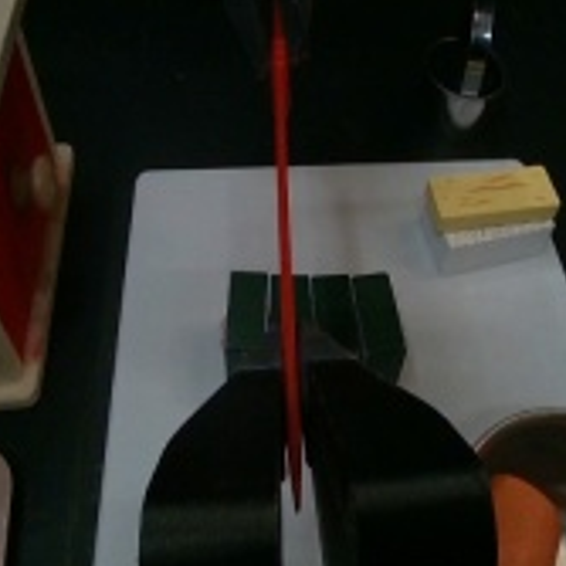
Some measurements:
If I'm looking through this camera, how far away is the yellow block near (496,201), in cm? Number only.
32.0
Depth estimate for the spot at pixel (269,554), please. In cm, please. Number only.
7.1
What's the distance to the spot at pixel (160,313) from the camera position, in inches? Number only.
12.4
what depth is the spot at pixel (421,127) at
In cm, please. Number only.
39.9
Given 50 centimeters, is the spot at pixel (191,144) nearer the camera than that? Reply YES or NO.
YES
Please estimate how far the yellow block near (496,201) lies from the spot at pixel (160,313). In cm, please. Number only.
20.7
